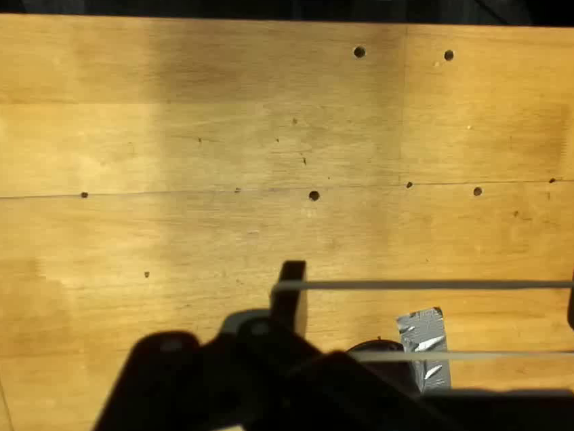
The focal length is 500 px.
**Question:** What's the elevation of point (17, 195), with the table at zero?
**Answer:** 0.0 inches

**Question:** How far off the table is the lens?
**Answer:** 17.3 inches

